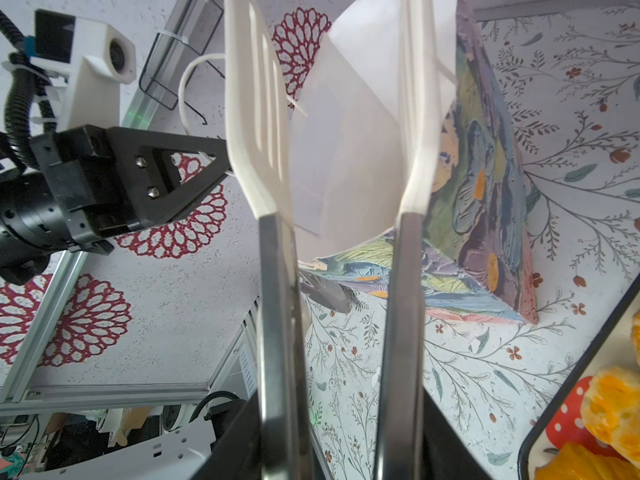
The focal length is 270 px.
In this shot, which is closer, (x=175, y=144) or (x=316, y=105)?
(x=175, y=144)

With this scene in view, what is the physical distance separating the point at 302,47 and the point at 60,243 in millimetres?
474

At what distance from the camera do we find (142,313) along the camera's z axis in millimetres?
608

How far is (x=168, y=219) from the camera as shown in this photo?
215 mm

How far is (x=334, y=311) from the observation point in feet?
1.646

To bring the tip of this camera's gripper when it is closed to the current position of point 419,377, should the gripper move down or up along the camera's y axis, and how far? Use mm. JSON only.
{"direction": "up", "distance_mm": 18}

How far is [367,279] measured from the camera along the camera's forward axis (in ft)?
0.635

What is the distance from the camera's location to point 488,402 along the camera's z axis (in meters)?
0.287

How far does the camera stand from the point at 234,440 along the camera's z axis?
6.7 cm

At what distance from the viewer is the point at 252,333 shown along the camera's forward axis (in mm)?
690

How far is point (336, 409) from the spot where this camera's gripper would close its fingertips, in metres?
0.399

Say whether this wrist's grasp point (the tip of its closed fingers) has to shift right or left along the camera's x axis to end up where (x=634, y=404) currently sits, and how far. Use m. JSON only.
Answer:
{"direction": "right", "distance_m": 0.226}

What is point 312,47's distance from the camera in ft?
1.666

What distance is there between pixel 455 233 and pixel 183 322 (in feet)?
2.227

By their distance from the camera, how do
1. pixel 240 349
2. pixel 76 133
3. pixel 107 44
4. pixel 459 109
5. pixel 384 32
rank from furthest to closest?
pixel 240 349 → pixel 384 32 → pixel 107 44 → pixel 76 133 → pixel 459 109

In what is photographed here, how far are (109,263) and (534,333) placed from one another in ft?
2.215

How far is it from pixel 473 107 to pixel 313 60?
1.537 ft

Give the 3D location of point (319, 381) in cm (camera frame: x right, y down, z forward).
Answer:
(0.1, 23.4, 48.1)

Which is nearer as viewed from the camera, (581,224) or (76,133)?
(76,133)

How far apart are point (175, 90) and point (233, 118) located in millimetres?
448

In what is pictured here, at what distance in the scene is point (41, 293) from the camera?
510 millimetres

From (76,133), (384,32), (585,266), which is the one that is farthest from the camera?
(585,266)

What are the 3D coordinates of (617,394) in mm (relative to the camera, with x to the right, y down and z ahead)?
(231, 112, 191)

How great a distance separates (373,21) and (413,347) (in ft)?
0.836

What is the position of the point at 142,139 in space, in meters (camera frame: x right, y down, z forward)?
(-0.124, -0.067, 0.198)

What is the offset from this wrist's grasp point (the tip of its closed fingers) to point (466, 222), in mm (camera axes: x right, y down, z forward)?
(73, -57, 45)

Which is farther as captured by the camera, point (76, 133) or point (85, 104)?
point (85, 104)
